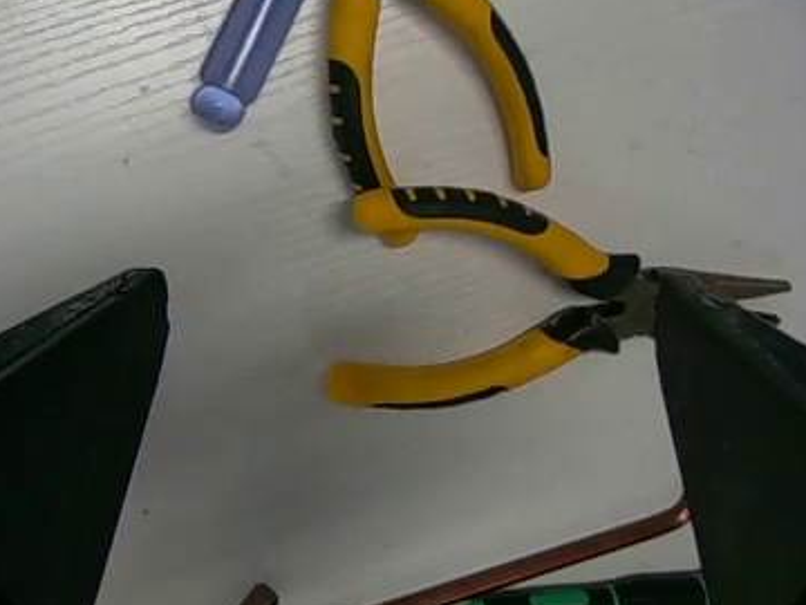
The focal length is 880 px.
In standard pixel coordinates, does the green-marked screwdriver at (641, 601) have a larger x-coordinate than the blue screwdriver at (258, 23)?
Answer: yes
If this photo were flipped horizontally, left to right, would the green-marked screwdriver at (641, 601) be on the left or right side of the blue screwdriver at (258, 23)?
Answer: left
